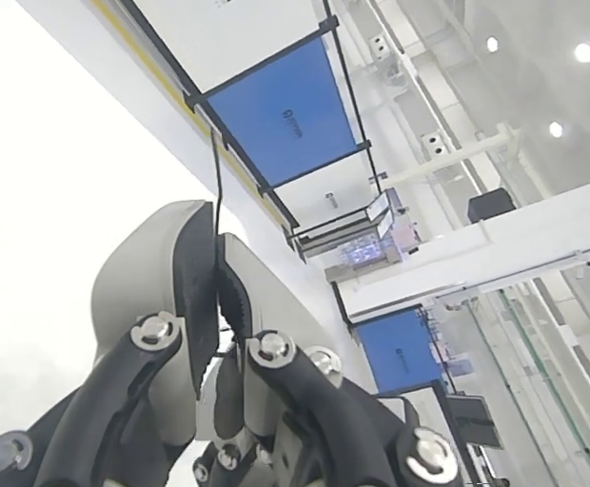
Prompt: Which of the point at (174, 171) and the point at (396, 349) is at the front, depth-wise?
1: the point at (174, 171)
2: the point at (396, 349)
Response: 1

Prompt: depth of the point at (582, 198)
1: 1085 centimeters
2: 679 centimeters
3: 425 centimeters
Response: 3

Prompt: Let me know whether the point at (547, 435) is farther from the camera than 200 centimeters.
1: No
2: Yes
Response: 2

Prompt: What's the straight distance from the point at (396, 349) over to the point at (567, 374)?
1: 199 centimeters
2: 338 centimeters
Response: 1

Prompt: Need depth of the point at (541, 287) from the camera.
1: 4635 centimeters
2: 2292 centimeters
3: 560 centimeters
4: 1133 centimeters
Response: 3

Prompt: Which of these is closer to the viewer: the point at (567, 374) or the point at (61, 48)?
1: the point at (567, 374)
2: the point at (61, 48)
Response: 2

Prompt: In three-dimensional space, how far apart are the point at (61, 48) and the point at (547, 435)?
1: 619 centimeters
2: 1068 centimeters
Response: 1

